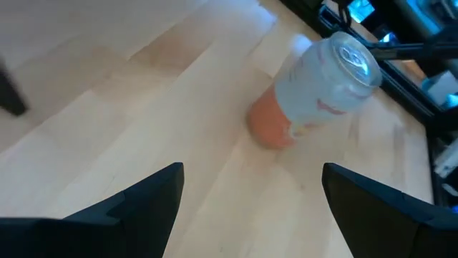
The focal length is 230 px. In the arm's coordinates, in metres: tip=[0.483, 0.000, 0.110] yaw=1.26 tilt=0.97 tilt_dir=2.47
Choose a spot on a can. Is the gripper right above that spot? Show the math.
Can: pixel (314, 90)
Going straight down, the gripper lands at: (183, 213)
Offset right in the picture ~ 0.072 m
Offset up in the picture ~ 0.087 m
Picture right, in the arm's axes = (cos(yaw), sin(yaw)) = (cos(1.26), sin(1.26)) = (0.306, 0.952)
Picture up, in the arm's axes = (-sin(yaw), cos(yaw)) = (-0.952, 0.306)
Move = offset right * picture right + offset up * picture up = 0.072 * (0.306, 0.952) + 0.087 * (-0.952, 0.306) = (-0.061, 0.095) m
Target = tip + move = (0.483, 0.000) + (-0.061, 0.095) = (0.422, 0.095) m
Length of the move = sqrt((-0.061)**2 + 0.095**2) = 0.113 m
Lined up (within 0.02 m)? 0.113 >= 0.02, so no
